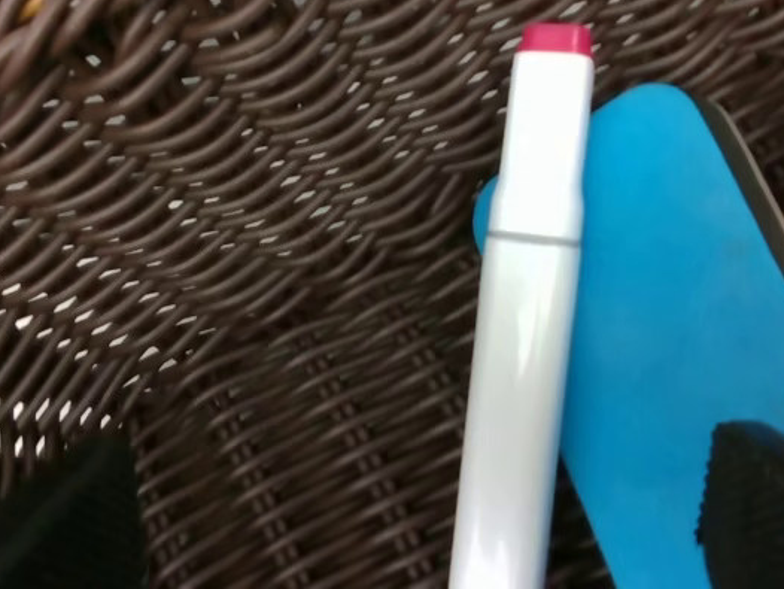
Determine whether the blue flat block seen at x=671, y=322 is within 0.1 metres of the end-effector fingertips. yep
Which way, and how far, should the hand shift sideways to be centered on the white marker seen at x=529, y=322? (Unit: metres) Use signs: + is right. 0.019
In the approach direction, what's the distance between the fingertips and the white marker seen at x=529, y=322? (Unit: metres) 0.028
